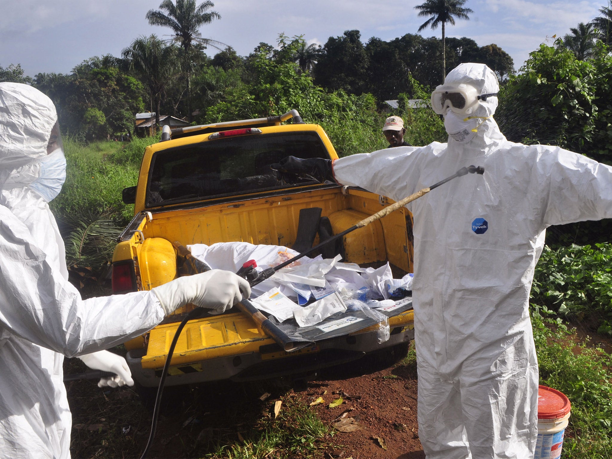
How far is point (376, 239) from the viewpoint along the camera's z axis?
3799mm

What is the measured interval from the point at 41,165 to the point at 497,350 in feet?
6.73

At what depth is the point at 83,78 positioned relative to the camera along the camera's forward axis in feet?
143

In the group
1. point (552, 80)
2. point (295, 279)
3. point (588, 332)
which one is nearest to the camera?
point (295, 279)

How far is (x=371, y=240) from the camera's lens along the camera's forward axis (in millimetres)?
3783

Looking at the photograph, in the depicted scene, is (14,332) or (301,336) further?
(301,336)

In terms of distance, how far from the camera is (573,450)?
2.58 m

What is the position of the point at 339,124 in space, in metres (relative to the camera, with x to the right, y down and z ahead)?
(0.86, -2.68, 11.59)

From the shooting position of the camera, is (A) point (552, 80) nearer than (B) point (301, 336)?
No

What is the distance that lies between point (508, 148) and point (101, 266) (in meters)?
5.51

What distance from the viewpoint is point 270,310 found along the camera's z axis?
2807 mm

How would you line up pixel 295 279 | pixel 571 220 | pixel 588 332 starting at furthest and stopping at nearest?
pixel 588 332 > pixel 295 279 > pixel 571 220

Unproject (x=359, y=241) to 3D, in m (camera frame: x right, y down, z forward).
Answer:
(0.44, 0.10, 3.75)

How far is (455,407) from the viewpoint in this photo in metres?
2.32

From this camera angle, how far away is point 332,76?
50.1 meters

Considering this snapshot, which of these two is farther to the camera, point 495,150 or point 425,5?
point 425,5

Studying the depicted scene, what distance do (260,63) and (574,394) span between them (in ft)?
38.0

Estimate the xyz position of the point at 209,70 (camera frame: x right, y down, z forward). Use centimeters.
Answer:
(-856, -1414, 4041)

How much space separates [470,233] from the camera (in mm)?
2113

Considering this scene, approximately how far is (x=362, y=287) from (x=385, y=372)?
3.03ft

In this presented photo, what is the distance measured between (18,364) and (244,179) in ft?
9.40

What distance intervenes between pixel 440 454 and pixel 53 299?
6.67 feet

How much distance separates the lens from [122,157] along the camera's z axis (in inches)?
786
